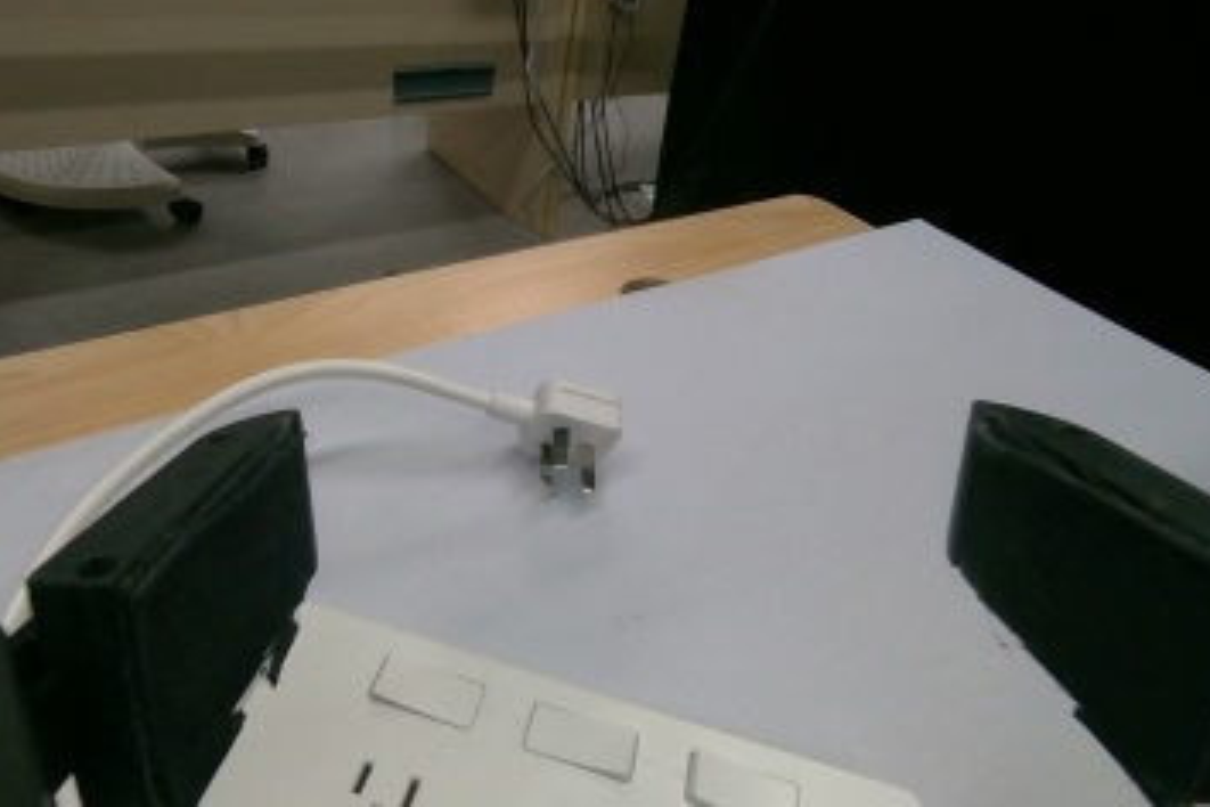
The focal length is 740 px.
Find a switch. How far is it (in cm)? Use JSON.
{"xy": [596, 747], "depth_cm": 19.7}
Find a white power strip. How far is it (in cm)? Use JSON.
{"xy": [401, 723], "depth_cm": 19.6}
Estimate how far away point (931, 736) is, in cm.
23.9
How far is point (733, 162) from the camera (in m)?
1.338
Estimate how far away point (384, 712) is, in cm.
19.7
